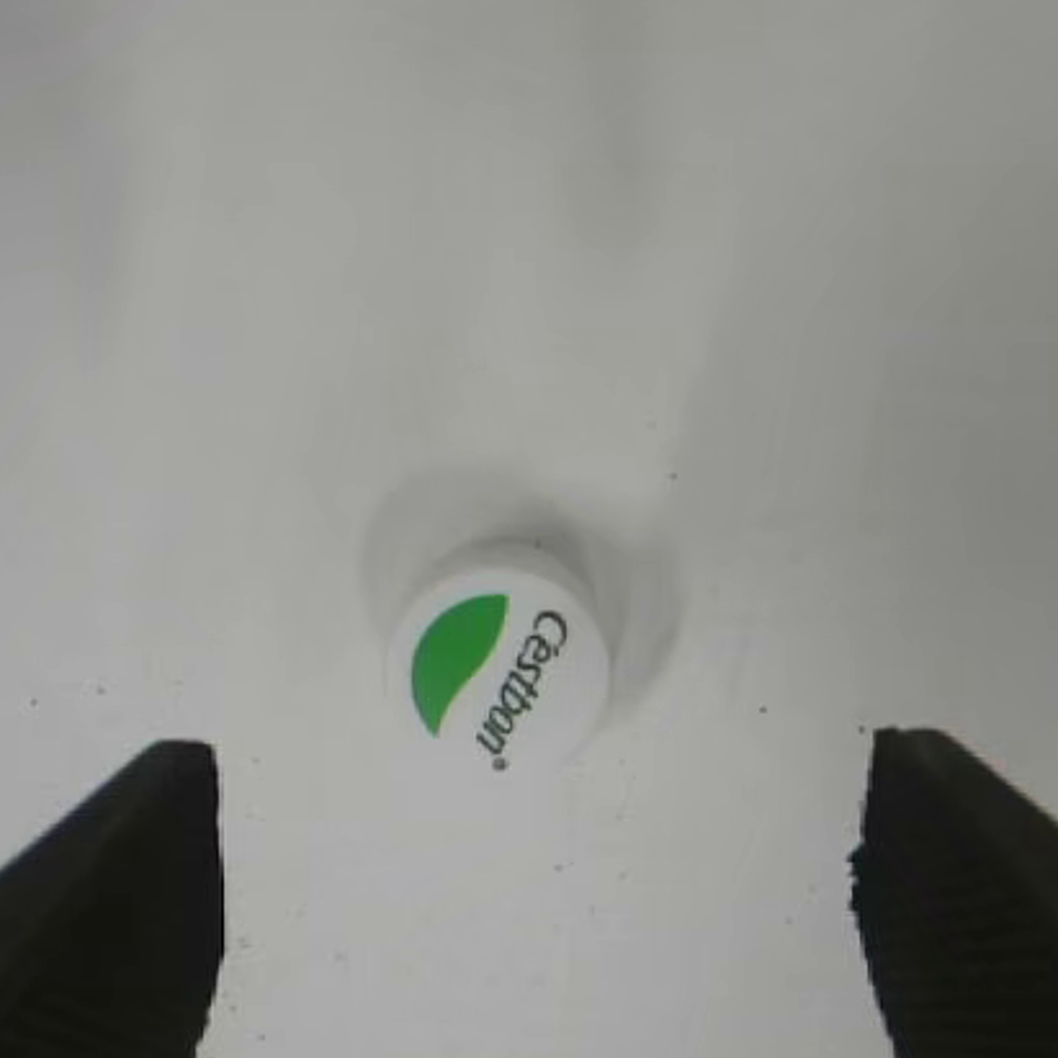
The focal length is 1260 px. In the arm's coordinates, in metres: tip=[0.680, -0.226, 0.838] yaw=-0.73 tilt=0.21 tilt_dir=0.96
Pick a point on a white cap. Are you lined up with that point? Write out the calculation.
White cap: pixel (498, 660)
Spot straight below the gripper: (549, 695)
Offset right in the image ≈ -0.006 m
Offset up in the image ≈ 0.005 m
Image right, in the arm's axes = (cos(yaw), sin(yaw)) = (cos(-0.73), sin(-0.73)) = (0.745, -0.667)
Image up, in the arm's axes = (-sin(yaw), cos(yaw)) = (0.667, 0.745)
Move = offset right × image right + offset up × image up = -0.006 × (0.745, -0.667) + 0.005 × (0.667, 0.745) = (-0.001, 0.008) m
New position = tip + move = (0.680, -0.226) + (-0.001, 0.008) = (0.679, -0.218) m
Length of the move = √((-0.001)² + 0.008²) = 0.008 m
Lined up (within 0.02 m)? 0.008 < 0.02, so yes
